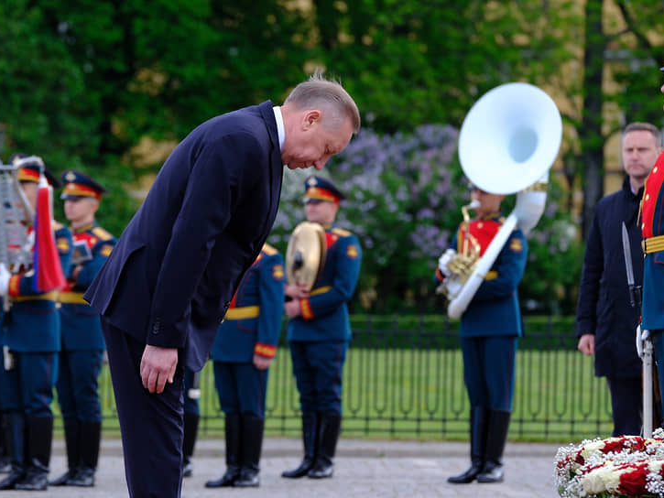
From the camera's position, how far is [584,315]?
15363 mm

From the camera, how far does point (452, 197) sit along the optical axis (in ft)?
155

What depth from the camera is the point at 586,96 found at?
54670mm

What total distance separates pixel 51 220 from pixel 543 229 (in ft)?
108

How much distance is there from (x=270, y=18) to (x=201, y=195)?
52247mm

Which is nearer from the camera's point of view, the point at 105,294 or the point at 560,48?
the point at 105,294

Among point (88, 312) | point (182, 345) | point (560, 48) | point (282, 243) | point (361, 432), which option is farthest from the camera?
point (560, 48)

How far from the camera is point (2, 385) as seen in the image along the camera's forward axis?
16682 mm

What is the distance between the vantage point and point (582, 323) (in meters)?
15.3

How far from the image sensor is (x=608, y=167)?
6889cm

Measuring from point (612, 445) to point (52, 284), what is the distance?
685 centimetres

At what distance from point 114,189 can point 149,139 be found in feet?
22.8

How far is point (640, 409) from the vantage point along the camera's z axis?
14.4 metres

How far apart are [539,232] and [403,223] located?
2.91 m

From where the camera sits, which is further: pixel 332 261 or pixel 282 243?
pixel 282 243

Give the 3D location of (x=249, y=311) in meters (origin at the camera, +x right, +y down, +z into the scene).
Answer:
(-0.63, 0.48, 17.28)

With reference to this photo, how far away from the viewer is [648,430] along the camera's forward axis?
1118 centimetres

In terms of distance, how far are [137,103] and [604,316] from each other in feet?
138

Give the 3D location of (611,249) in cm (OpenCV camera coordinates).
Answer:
(182, 0, 1477)

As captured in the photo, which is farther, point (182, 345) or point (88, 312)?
point (88, 312)

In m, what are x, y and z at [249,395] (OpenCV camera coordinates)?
(-0.63, 1.11, 17.14)

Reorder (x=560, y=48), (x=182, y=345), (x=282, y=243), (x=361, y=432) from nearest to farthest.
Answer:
(x=182, y=345) → (x=361, y=432) → (x=282, y=243) → (x=560, y=48)

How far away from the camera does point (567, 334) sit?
25.0 m
